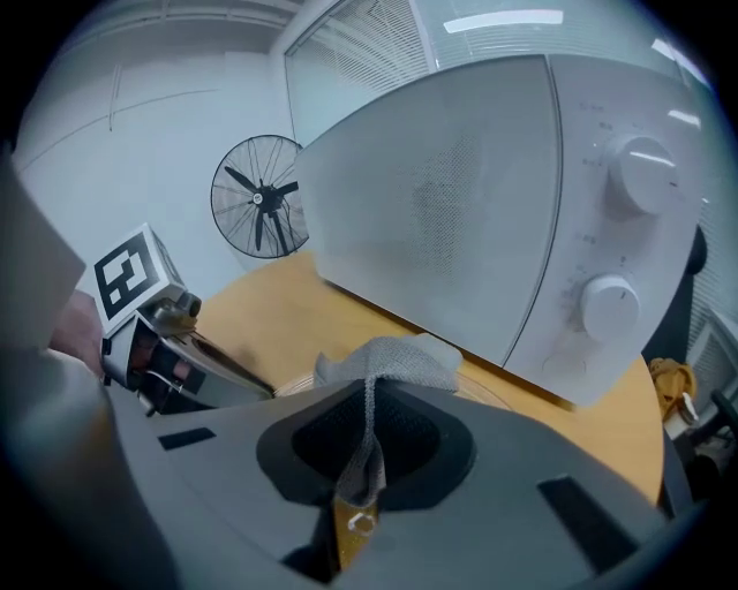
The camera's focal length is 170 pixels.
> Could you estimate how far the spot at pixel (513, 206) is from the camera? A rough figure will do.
about 8 cm
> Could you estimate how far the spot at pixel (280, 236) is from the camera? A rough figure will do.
about 105 cm
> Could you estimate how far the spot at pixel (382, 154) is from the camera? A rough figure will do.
about 14 cm
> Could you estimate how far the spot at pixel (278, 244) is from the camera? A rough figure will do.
about 107 cm
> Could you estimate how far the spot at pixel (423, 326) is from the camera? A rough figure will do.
about 20 cm
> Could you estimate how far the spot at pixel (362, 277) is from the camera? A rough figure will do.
about 25 cm
